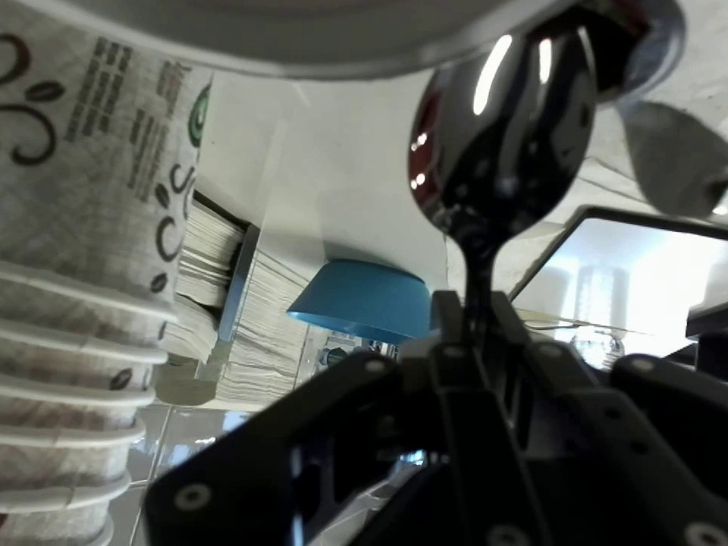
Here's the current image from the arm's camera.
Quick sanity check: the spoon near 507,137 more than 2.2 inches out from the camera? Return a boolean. True
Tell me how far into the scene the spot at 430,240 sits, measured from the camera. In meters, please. Maybe 0.431 meters.
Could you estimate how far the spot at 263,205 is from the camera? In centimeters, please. About 44.7 centimeters from the camera.
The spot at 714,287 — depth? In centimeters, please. Approximately 36.7 centimeters.
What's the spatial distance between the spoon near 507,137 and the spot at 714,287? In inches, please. Straight line: 12.1 inches.
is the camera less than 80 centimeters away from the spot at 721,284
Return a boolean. True
